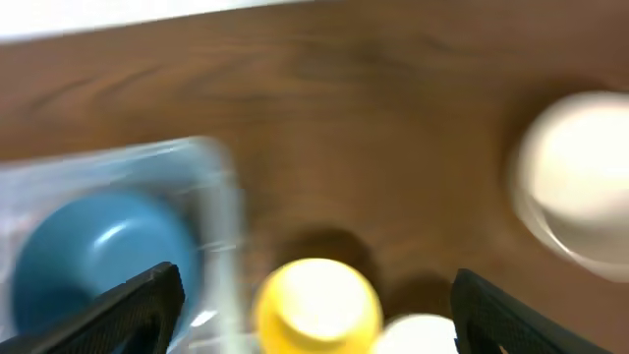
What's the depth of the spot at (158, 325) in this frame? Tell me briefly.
That's 8.8 centimetres.
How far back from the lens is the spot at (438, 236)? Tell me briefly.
Its depth is about 36.1 centimetres.
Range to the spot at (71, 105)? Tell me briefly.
About 39.4 centimetres.
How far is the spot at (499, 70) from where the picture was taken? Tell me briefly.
Roughly 38.8 centimetres from the viewpoint.
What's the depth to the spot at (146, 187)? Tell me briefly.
Maybe 37.7 centimetres.
